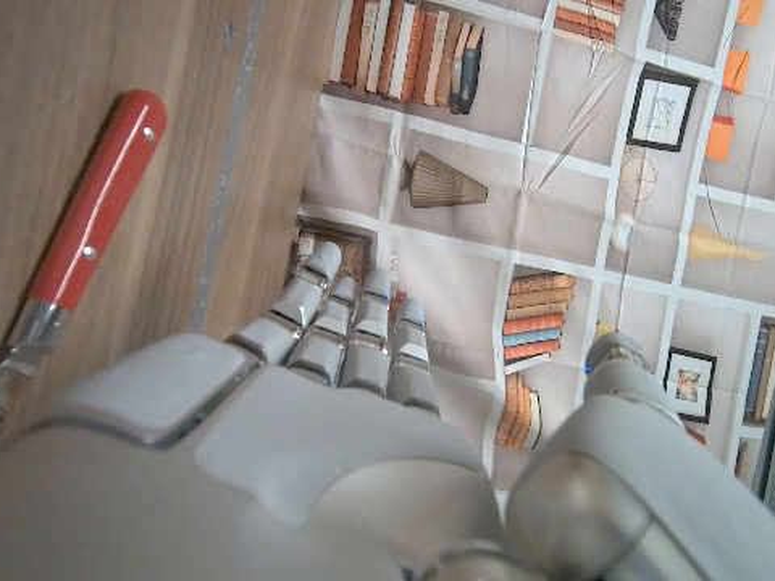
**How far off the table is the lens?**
It's 112 millimetres up.

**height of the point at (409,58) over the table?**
Its height is 114 millimetres.

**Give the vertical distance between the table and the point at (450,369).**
It's 272 millimetres up.

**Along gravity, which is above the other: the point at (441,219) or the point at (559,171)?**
It's the point at (559,171).

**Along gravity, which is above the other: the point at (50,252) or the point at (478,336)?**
The point at (478,336) is higher.

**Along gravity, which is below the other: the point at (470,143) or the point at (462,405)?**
The point at (470,143) is lower.

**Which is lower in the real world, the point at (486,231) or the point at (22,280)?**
The point at (22,280) is lower.

